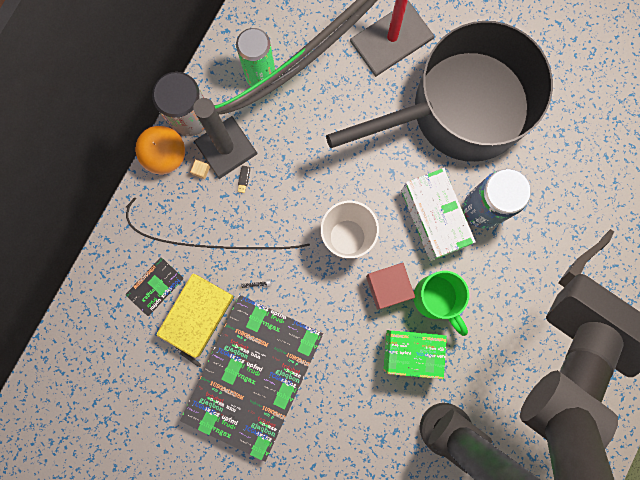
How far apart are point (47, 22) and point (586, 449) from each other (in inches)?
37.35

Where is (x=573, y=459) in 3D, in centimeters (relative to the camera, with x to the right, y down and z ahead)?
(20.8, 18.0, 53.8)

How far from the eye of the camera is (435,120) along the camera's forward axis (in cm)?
101.5

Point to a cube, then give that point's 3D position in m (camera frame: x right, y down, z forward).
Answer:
(390, 286), at (0.111, 0.073, 1.030)

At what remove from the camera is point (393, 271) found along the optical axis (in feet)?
3.39

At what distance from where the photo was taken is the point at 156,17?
135.2 cm

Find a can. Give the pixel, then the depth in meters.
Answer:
(178, 102), 1.015 meters

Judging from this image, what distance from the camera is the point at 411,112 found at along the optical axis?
3.285 ft

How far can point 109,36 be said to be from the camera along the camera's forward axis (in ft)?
3.98

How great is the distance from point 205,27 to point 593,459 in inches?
54.78

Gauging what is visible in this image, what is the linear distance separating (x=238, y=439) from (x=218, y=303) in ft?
0.71

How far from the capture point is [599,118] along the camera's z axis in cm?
112.3

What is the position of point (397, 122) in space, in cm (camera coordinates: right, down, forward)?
(11.8, -17.9, 99.8)

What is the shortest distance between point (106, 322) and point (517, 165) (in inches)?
28.96

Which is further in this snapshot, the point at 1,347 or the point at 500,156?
the point at 1,347

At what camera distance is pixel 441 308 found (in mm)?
1079

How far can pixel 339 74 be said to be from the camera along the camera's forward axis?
1.14m

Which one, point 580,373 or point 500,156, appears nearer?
point 580,373

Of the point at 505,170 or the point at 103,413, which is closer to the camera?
the point at 505,170
